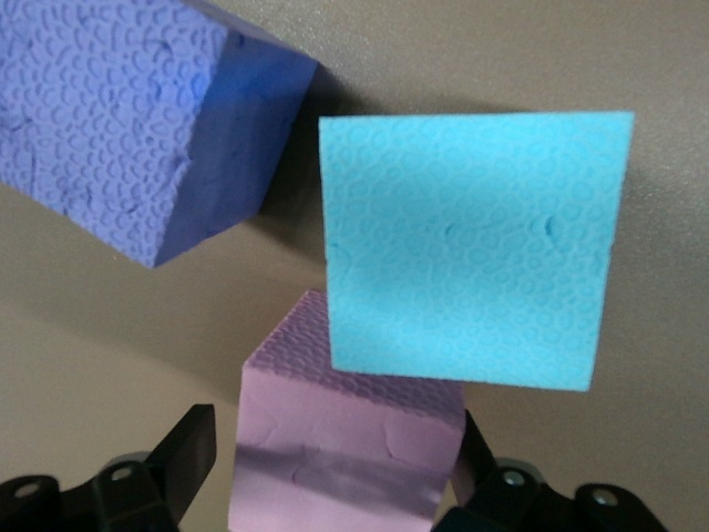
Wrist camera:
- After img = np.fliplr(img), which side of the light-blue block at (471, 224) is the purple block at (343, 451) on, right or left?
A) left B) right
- B
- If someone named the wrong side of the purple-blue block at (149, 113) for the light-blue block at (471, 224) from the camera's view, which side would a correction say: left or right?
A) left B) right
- B
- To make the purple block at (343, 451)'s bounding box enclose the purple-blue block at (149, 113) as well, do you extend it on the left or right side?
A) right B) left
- B
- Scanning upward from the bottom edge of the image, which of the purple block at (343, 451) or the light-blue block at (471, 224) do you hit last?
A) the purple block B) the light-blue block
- B
